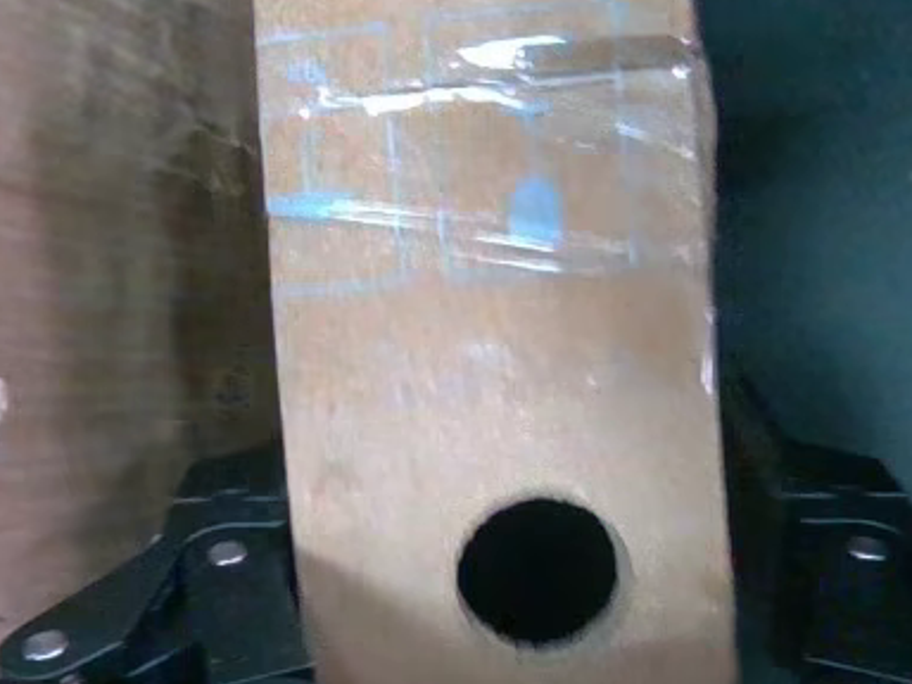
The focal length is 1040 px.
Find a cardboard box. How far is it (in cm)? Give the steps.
Pixel: (485, 288)
Edge pixels: (277, 362), (714, 335)
Apparent size = √((714 − 277)² + (362 − 335)²) = 438 px
Physical size ≈ 5.4 cm
Depth = focal length × physical size / apparent size = 1040 × 5.4 / 438 = 12.8 cm
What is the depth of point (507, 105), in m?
0.127
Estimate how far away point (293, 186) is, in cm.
13.1
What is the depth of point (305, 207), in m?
0.131
